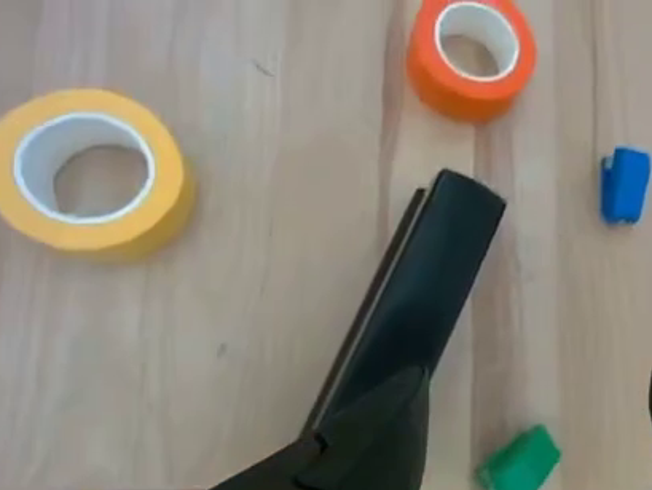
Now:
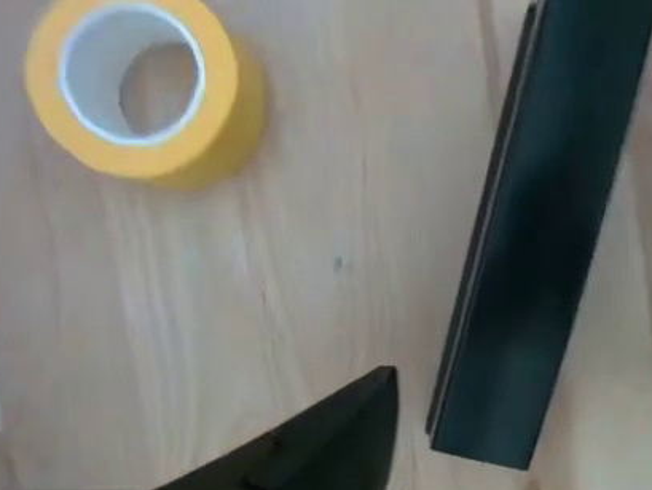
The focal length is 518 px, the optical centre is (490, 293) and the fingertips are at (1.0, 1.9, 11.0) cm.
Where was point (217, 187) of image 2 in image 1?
[127, 264]
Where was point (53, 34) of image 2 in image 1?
[19, 124]
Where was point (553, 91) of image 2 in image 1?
[422, 255]
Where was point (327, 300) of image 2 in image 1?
[203, 381]
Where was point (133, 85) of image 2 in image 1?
[68, 171]
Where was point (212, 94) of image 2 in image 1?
[155, 197]
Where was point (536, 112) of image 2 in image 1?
[408, 266]
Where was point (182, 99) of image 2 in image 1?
[122, 194]
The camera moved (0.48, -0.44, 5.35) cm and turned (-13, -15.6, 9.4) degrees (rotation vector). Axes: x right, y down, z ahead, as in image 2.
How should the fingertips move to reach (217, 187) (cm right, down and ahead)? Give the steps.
Same point in image 1: (127, 264)
Lens distortion: small
Corrected for the turn = (127, 264) rotated by (13, 15.6, -9.4) degrees = (292, 198)
Parallax in x = 292 - 217 = 75 px
Pixels from centre = 292 - 490 = -198 px
Depth = (focal length · move right - pixels from centre · move ahead) / parallax = (518 · 0.48 - (-198) · 5.35) / 75 = (248.64 - (-1059.3)) / 75 = 1307.94 / 75 = 17.4 cm
Right of the camera = (x - centre x) · depth / focal length = (217 - 490) · 17.4 / 518 = -9.2 cm
Down from the camera = (y - centre y) · depth / focal length = (187 - 293) · 17.4 / 518 = -3.6 cm
Offset = (right, down, depth) - fingertips = (-9.2, -3.6, 17.4) - (1.0, 1.9, 11.0) = (-10.2, -5.5, 6.4) cm
Between the fingers? no
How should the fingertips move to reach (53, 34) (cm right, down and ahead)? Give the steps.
Same point in image 1: (19, 124)
Lens distortion: small
Corrected for the turn = (19, 124) rotated by (13, 15.6, -9.4) degrees = (179, 92)
Parallax in x = 179 - 53 = 126 px
Pixels from centre = 179 - 490 = -311 px
Depth = (focal length · move right - pixels from centre · move ahead) / parallax = (518 · 0.48 - (-311) · 5.35) / 126 = (248.64 - (-1663.85)) / 126 = 1912.49 / 126 = 15.2 cm
Right of the camera ≈ -13.0 cm
Down from the camera ≈ -7.7 cm
Offset = (right, down, depth) - fingertips = (-13.0, -7.7, 15.2) - (1.0, 1.9, 11.0) = (-14.0, -9.6, 4.2) cm
Between the fingers? no
